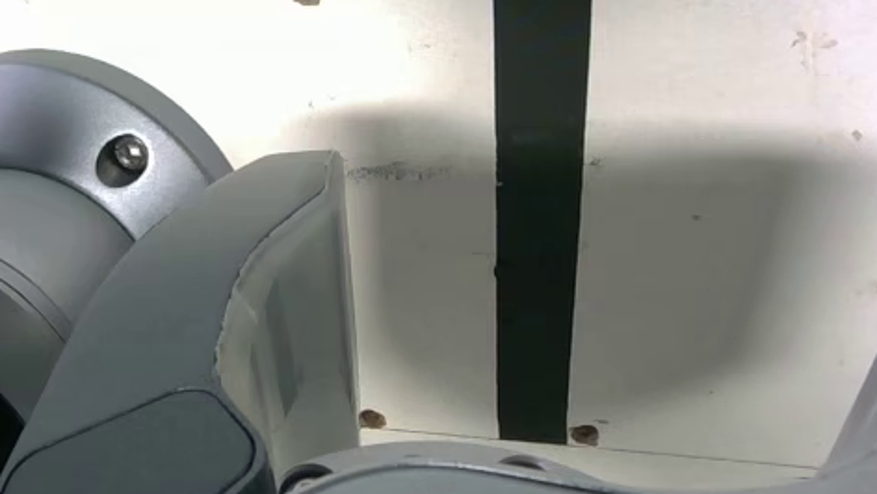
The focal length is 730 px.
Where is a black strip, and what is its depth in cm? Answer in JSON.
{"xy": [543, 169], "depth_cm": 17.2}
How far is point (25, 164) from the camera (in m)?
0.174
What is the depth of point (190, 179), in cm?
18.0
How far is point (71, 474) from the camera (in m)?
0.068
